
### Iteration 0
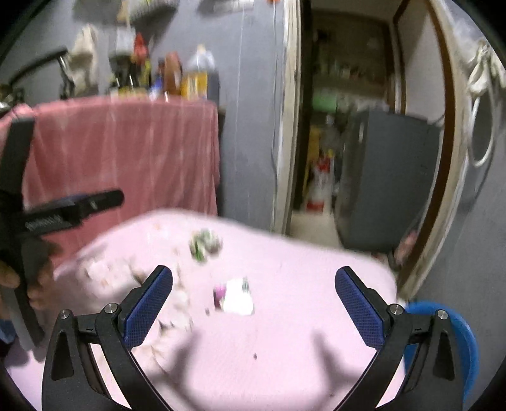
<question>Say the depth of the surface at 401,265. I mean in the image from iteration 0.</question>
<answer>Estimated at 84.8 centimetres.</answer>

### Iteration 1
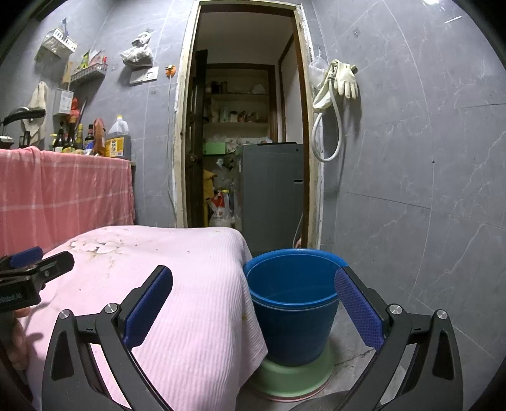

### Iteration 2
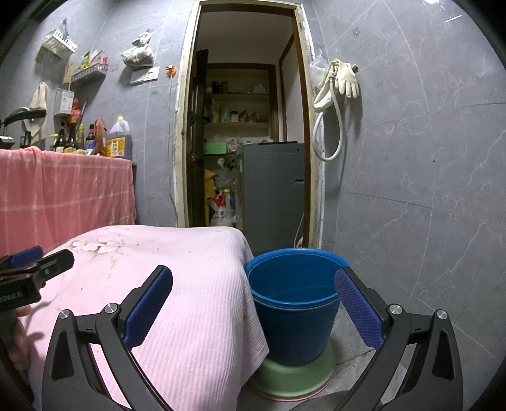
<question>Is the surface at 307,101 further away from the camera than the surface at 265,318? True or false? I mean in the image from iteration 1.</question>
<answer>True</answer>
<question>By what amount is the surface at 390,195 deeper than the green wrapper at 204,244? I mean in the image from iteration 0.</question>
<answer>By about 60.5 centimetres.</answer>
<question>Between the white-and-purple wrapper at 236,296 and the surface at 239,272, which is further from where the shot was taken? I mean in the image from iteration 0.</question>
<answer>The surface at 239,272, I'd say.</answer>
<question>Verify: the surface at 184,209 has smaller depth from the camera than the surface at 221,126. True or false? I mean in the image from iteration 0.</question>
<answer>True</answer>
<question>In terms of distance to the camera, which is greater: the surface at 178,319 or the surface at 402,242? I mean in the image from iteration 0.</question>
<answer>the surface at 402,242</answer>
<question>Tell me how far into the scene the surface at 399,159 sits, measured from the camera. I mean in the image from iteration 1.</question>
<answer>Looks like 52.2 centimetres.</answer>
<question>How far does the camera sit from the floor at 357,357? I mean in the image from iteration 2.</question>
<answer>The floor at 357,357 sits about 40.9 centimetres away.</answer>
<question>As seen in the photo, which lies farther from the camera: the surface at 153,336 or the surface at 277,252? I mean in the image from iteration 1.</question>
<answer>The surface at 277,252 lies farther out.</answer>
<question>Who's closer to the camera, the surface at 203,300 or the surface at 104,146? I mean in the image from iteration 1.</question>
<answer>The surface at 203,300 is nearer.</answer>
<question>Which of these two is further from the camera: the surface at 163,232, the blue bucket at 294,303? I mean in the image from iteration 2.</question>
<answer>The farther one is the surface at 163,232.</answer>
